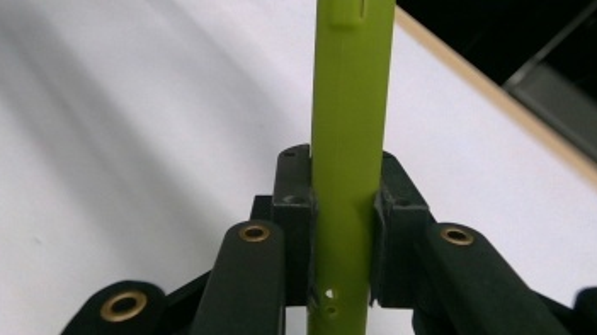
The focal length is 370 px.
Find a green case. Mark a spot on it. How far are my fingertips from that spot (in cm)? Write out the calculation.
Where the fingertips would meet: pixel (326, 169), depth ≈ 11.2 cm
Green case: pixel (349, 106), depth ≈ 7.3 cm
Ahead = object depth - fingertip depth = 7.3 - 11.2 = -3.9 cm
Right of the fingertips ≈ 0.1 cm
Down from the fingertips ≈ -1.5 cm
Straight-line distance = sqrt(ahead^2 + right^2 + down^2) = sqrt((-3.9)^2 + 0.1^2 + (-1.5)^2) = 4.2 cm
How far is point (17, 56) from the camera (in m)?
0.20
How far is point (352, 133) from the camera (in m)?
0.07
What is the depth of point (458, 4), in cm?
134.0
